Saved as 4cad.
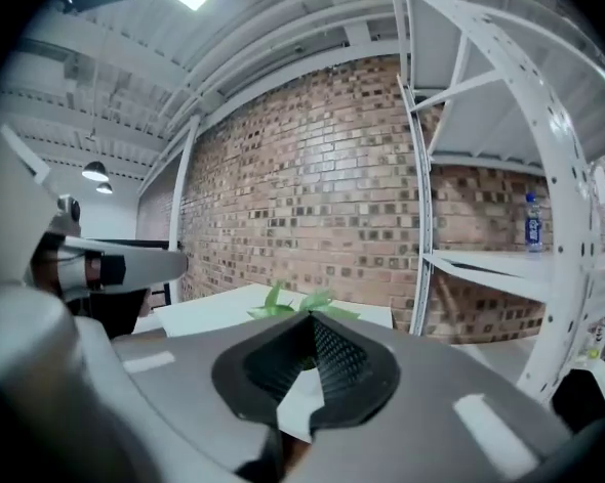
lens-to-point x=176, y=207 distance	59.4 inches
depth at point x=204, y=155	57.2 inches
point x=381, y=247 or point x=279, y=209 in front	point x=381, y=247
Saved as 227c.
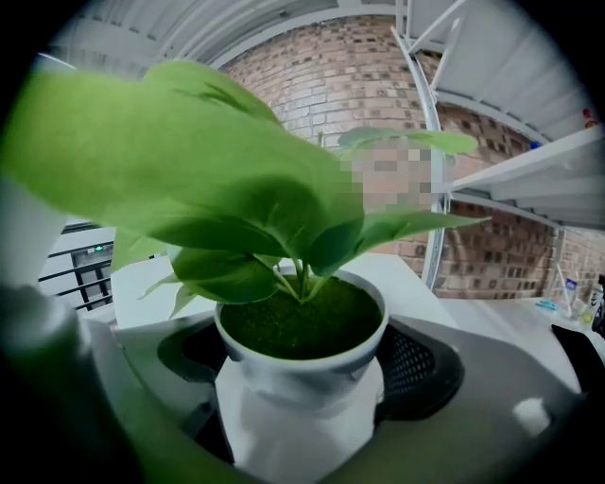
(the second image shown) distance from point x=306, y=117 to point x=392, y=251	26.6 inches
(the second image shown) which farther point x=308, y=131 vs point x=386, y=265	point x=308, y=131
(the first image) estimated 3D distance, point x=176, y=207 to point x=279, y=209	57.4 inches
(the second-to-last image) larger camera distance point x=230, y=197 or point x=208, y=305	point x=230, y=197
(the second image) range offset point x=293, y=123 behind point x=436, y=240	6.6 inches
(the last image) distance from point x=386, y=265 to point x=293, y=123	27.9 inches
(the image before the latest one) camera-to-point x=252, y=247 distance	39.8 inches
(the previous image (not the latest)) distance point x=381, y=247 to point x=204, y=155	76.5 inches
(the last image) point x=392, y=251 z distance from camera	19.3 inches
